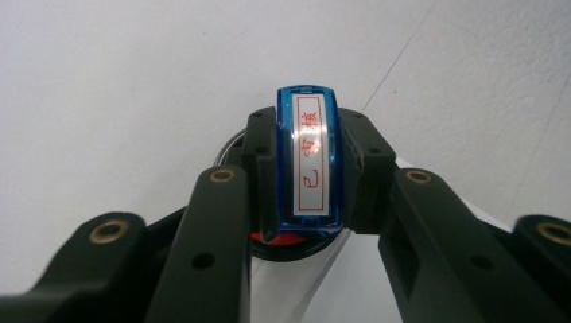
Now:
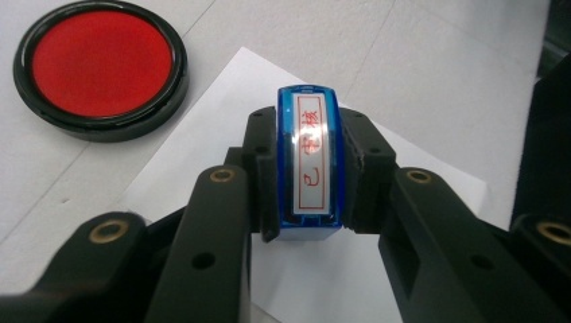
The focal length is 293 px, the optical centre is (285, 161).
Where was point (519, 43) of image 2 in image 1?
out of view
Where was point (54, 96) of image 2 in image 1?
hidden
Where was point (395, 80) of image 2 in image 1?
[564, 194]
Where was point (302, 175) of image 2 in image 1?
moved
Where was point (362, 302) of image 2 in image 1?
out of view
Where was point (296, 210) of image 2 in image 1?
moved
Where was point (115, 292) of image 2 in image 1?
on the gripper
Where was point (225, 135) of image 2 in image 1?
hidden
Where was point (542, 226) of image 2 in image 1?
on the gripper
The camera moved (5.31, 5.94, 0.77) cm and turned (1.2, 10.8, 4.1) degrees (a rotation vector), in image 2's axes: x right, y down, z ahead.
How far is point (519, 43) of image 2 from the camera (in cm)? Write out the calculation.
Match in image 1: out of view, so can't triangulate
Depth: about 20.2 cm
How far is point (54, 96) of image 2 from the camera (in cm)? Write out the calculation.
Match in image 1: hidden, so can't triangulate
Depth: about 11.9 cm
